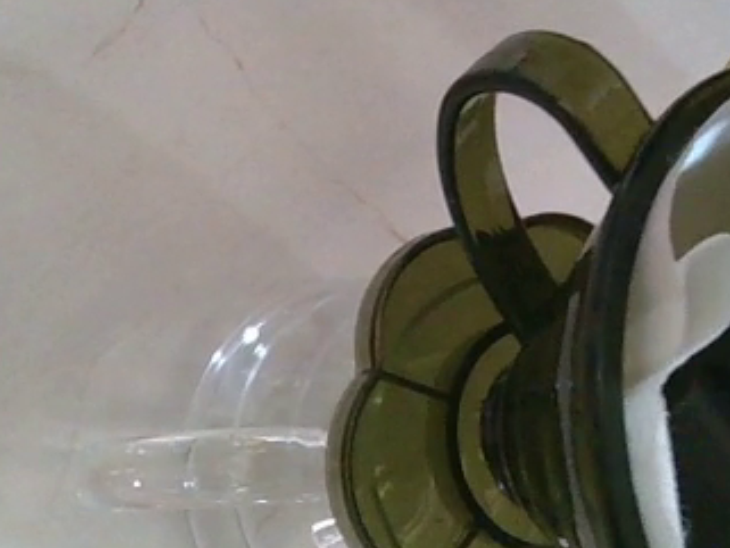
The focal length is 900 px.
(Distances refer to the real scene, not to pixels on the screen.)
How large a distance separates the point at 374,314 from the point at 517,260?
31 mm

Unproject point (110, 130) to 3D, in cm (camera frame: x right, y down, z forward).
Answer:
(-7.3, -4.1, 26.4)

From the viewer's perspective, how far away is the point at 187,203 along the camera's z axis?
10.57 inches

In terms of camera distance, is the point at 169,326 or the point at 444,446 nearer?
the point at 444,446

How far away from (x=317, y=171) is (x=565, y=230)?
116 millimetres

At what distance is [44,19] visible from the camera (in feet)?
0.862

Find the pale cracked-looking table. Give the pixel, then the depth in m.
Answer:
(35, 17), 0.262 m

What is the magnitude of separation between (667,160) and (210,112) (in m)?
0.190

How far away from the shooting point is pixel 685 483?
0.396 feet

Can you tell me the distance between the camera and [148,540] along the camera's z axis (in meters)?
0.243

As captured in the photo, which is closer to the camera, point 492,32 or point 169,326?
point 169,326

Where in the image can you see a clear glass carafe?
(251, 505)

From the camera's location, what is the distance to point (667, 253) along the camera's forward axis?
0.349 ft

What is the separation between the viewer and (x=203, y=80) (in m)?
0.280

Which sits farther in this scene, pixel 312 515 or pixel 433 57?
pixel 433 57

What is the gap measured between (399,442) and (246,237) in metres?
0.120

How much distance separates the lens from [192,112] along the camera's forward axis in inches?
10.86

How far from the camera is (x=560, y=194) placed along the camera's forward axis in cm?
33.2

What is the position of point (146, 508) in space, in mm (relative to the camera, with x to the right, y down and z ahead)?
(-59, 63, 244)

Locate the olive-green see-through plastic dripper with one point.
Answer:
(478, 476)

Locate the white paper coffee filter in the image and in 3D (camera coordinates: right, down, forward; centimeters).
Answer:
[697,262], at (3.9, -0.1, 10.4)
